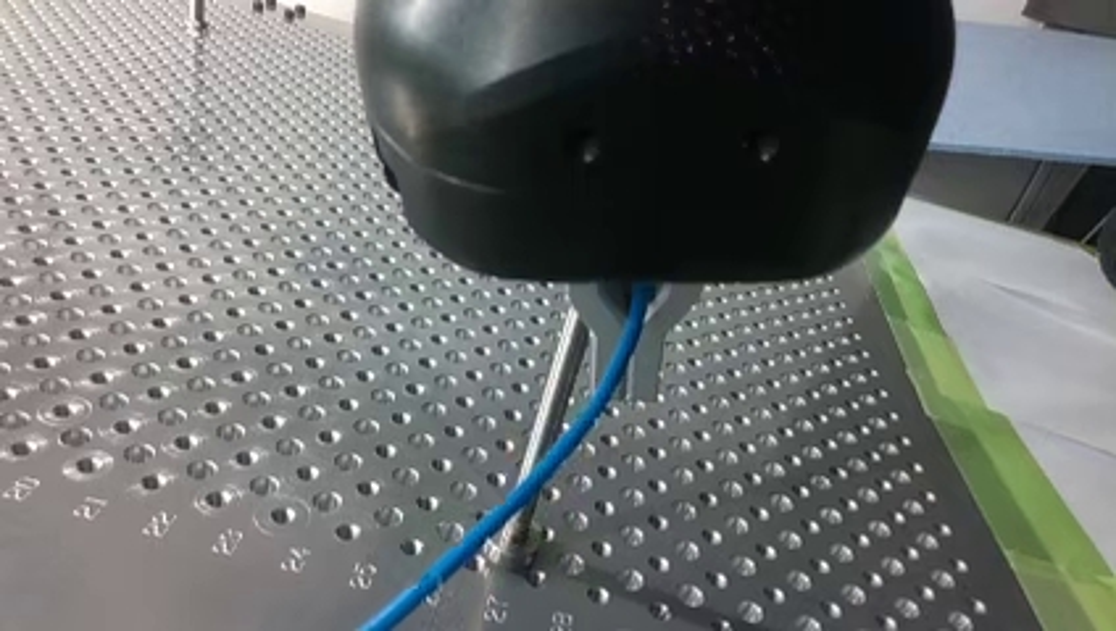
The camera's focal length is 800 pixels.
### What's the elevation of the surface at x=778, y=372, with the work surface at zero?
0 in

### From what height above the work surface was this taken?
7 in

